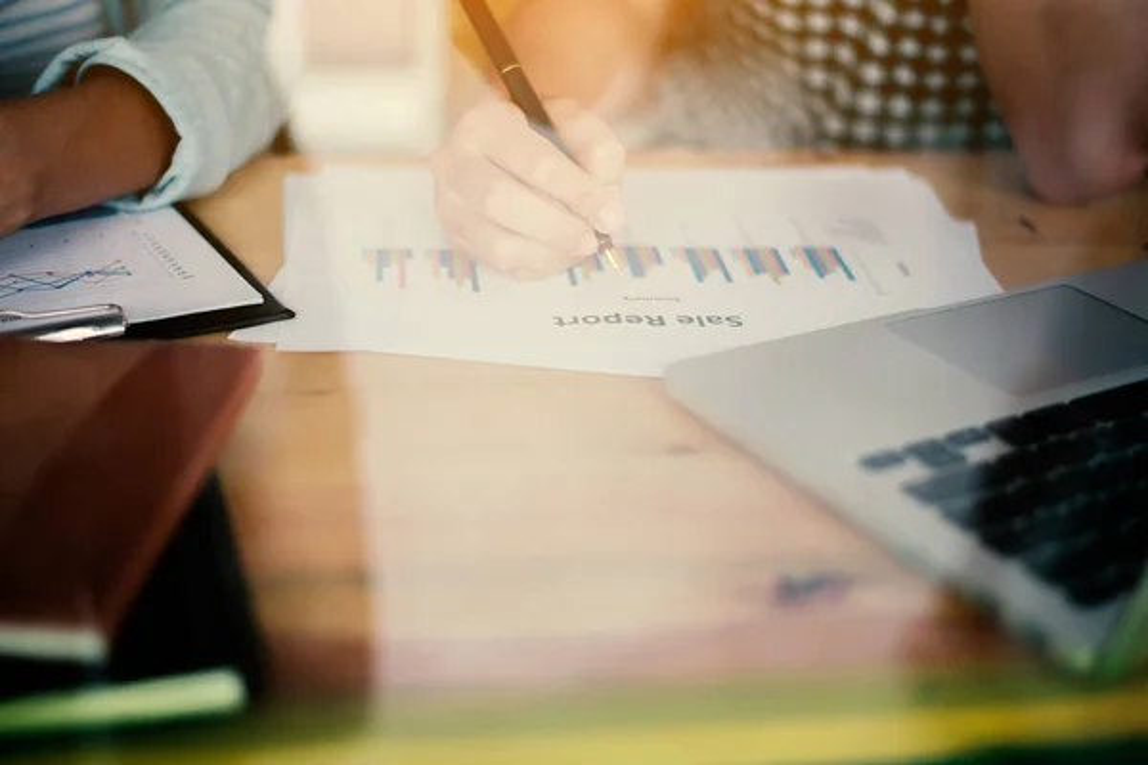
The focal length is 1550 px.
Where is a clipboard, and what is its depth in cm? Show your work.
Position in the image: (213, 316)
Endpoints: (125, 337), (263, 285)
Size in pixels = sqrt((263 - 125)^2 + (337 - 285)^2) = 147 px
True size: about 5.9 cm
Depth = focal length * true size / size in pixels = 1550 * 5.9 / 147 = 62.2 cm
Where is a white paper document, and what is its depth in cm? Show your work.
Position in the image: (661, 287)
Endpoints: (276, 287), (976, 253)
Size in pixels = sqrt((976 - 276)^2 + (287 - 253)^2) = 701 px
True size: about 30.8 cm
Depth = focal length * true size / size in pixels = 1550 * 30.8 / 701 = 68.1 cm
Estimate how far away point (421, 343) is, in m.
0.620
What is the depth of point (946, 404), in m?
0.558
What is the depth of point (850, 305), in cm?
65.5
